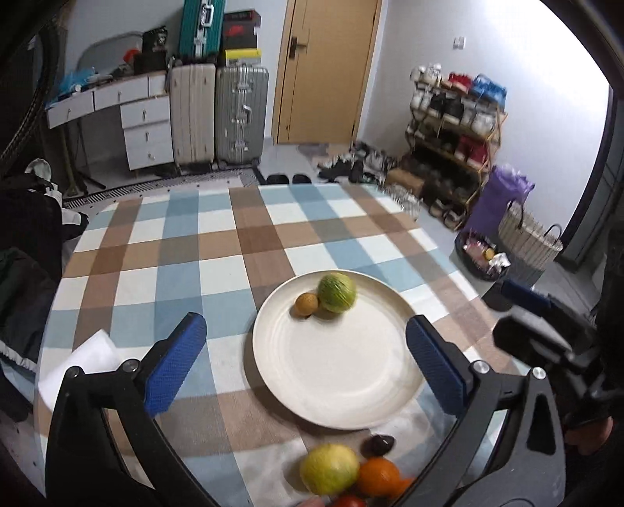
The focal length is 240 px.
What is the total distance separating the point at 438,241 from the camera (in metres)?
1.261

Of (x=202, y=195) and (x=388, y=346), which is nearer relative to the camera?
(x=388, y=346)

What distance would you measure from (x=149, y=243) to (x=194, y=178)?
131.9 cm

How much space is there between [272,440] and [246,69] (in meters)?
1.705

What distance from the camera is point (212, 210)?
42.4 centimetres

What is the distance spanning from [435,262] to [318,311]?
0.838 feet

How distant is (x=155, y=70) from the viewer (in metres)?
1.004

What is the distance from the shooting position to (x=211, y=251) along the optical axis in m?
0.344

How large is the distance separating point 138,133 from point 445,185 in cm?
206.2

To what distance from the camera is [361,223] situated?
0.459 m

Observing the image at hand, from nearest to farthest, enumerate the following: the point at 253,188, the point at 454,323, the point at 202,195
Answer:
the point at 454,323 → the point at 202,195 → the point at 253,188

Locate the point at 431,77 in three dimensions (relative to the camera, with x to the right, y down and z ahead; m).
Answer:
(0.841, -1.118, 1.149)

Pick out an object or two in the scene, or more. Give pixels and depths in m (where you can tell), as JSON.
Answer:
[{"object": "dark small fruit", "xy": [378, 445]}, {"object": "white sheet", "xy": [95, 351]}, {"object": "shoe rack", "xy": [456, 132], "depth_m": 1.258}, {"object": "green round fruit", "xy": [337, 292], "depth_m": 0.259}, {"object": "small brown fruit", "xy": [305, 305], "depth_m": 0.265}, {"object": "white plate", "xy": [339, 390], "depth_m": 0.212}]

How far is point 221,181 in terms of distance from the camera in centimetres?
146.9

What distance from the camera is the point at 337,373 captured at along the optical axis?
0.226 m

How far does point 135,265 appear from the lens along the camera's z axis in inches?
11.66

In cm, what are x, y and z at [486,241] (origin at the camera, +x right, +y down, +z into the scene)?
(74.6, -0.9, 78.5)

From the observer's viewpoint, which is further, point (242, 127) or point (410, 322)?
point (242, 127)
